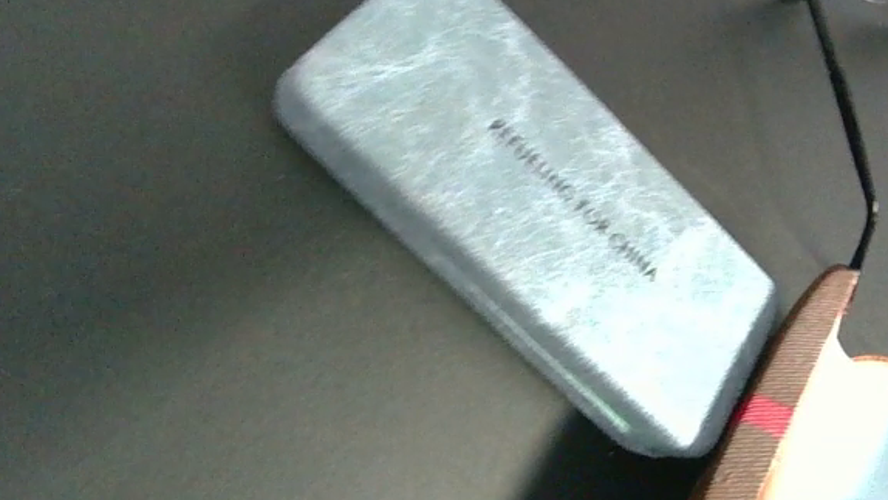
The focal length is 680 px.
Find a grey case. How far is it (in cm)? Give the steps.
Position in the image: (432, 104)
Endpoints: (346, 19), (735, 398)
Size in the image = √((735 - 346)² + (398 - 19)²) = 543 px
Physical size ≈ 15.7 cm
Depth = focal length · physical size / size in the image = 680 · 15.7 / 543 = 19.7 cm
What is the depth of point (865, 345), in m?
0.281
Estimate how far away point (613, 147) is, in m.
0.205
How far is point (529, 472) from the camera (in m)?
0.204
